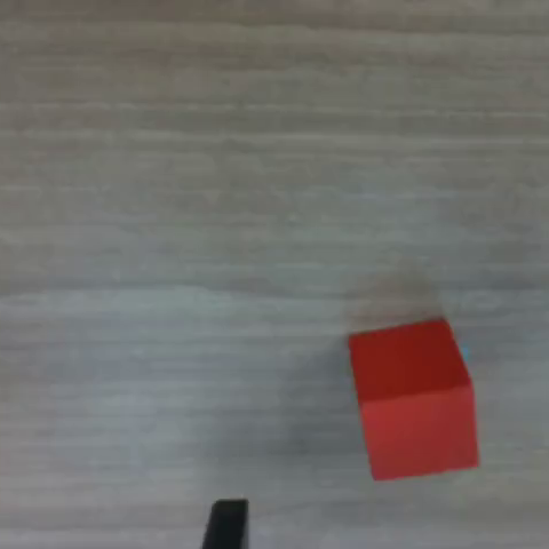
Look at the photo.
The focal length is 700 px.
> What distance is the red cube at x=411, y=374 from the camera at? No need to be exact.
About 0.16 metres
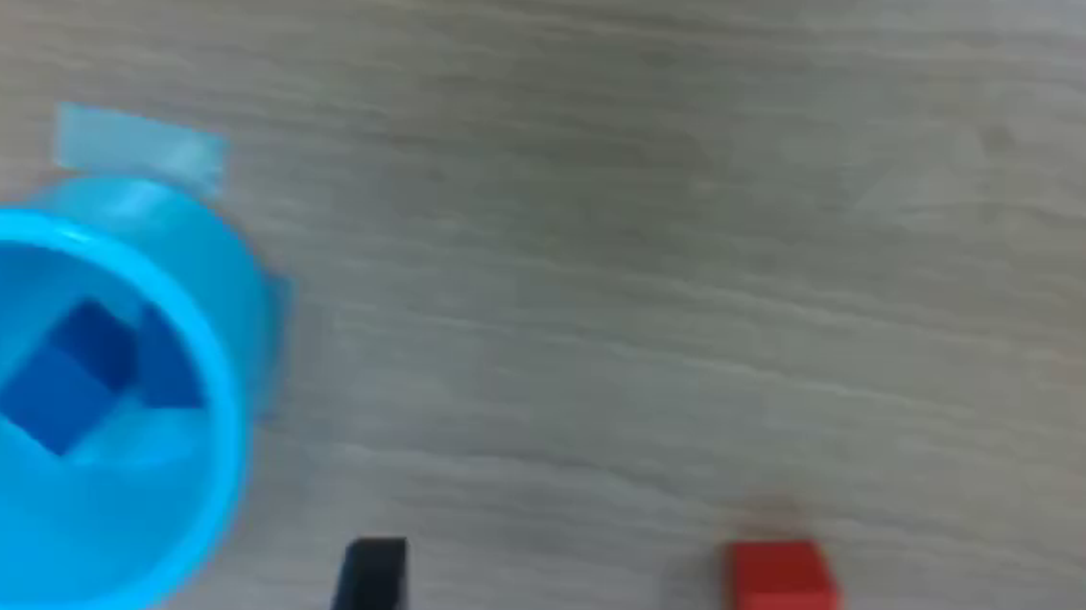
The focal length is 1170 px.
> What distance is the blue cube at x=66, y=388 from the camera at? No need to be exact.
About 0.29 metres
